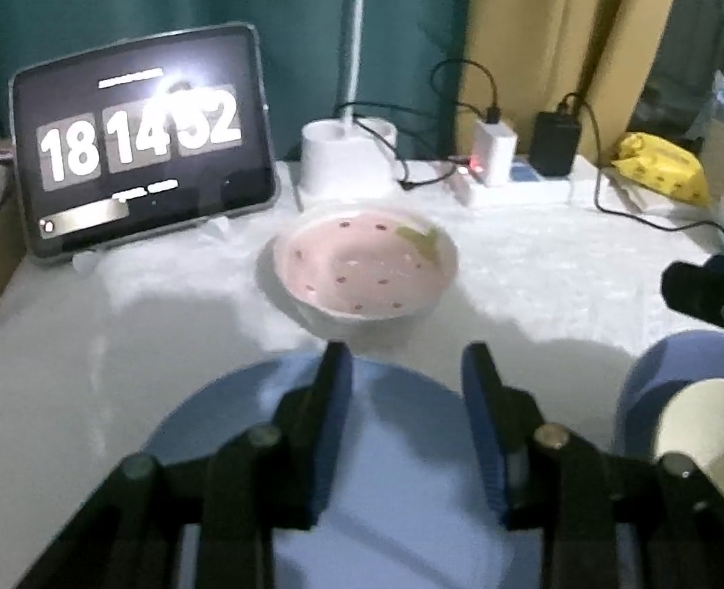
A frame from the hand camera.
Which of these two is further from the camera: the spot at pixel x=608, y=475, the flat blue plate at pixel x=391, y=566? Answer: The flat blue plate at pixel x=391, y=566 is farther.
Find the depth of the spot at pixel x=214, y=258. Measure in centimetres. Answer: The spot at pixel x=214, y=258 sits about 34.8 cm away.
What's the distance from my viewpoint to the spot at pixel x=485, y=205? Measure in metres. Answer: Depth: 0.419 m.
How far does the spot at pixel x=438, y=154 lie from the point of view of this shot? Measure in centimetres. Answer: 48.9 cm, roughly.
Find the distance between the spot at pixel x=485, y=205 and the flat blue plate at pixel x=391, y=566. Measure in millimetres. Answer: approx 349 mm
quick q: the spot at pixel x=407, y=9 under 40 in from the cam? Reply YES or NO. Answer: YES.
